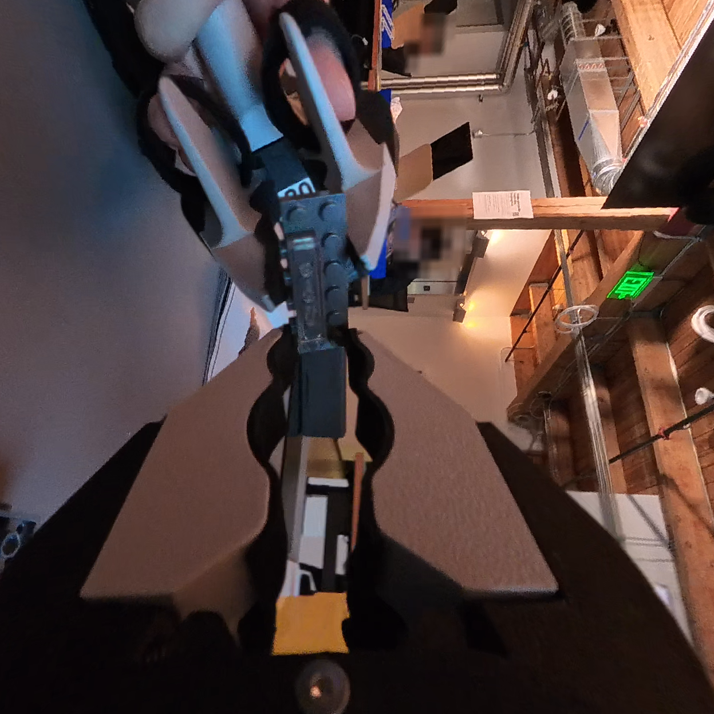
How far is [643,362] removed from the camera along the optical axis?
4.481 metres

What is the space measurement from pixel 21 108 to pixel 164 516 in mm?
137

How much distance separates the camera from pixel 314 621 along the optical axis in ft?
1.185

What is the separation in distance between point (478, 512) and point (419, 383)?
0.038m

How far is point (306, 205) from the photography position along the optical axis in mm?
116

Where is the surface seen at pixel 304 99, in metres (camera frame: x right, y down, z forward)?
(-0.017, -0.077, 0.141)

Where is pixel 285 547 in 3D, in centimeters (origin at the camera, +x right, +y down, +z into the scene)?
(-1.4, 3.5, 8.2)

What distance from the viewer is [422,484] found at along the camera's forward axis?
8.1 cm

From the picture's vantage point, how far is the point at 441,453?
88mm

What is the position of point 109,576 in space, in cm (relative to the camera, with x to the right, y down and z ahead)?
(-3.6, 3.1, 6.3)

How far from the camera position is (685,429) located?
164.75 inches

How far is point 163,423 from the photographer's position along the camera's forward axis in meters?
0.092

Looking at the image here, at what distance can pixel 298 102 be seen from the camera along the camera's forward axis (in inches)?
6.30

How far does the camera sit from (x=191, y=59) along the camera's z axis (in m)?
0.174
